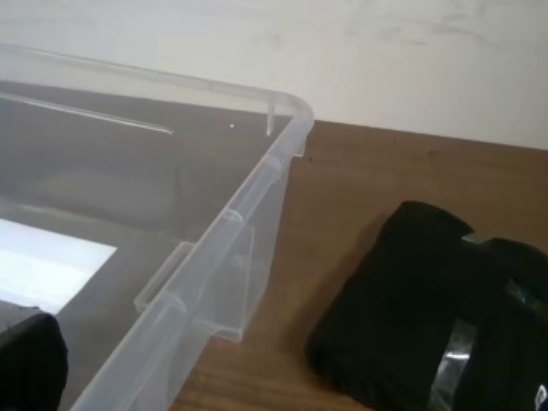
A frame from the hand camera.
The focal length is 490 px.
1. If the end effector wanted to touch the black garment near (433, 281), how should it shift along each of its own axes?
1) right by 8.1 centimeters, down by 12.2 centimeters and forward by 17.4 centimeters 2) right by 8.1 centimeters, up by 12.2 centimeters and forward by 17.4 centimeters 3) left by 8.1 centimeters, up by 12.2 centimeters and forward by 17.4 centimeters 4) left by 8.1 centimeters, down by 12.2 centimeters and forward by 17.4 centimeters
1
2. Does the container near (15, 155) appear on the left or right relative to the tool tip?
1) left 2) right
1
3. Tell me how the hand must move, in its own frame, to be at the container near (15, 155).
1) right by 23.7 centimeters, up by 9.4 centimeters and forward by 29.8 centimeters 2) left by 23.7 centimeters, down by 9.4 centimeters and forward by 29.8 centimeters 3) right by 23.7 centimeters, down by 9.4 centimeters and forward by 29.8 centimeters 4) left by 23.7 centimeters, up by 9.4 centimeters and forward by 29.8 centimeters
2
